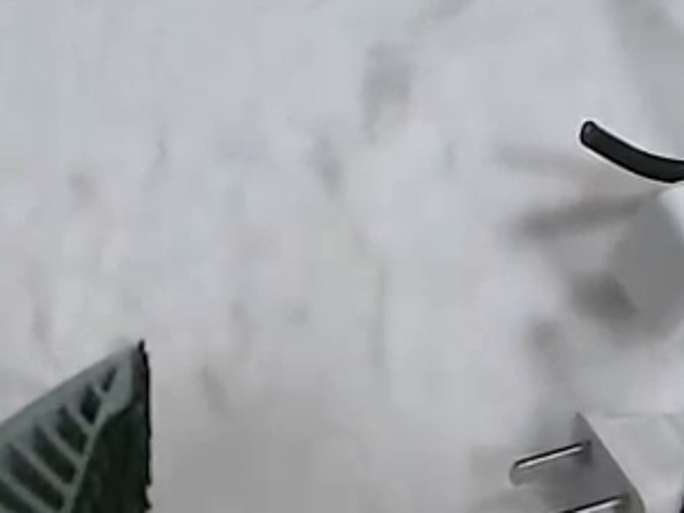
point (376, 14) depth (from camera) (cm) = 22
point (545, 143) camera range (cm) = 21
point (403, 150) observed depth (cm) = 21
